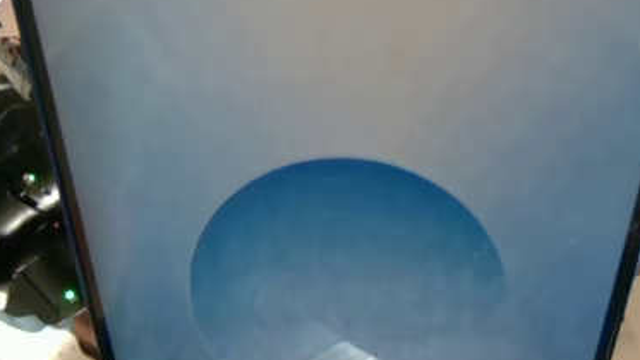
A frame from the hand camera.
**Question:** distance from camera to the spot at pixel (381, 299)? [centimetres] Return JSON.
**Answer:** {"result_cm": 7.9}

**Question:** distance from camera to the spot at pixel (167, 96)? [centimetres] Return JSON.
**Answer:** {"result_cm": 7.2}

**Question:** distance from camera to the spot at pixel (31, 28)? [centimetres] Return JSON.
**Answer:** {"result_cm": 7.1}

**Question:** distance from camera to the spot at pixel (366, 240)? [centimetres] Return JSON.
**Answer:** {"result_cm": 7.6}

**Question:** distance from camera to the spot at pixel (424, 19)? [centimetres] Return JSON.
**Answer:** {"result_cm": 6.5}

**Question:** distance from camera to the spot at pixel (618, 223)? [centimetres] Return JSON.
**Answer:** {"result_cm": 7.1}

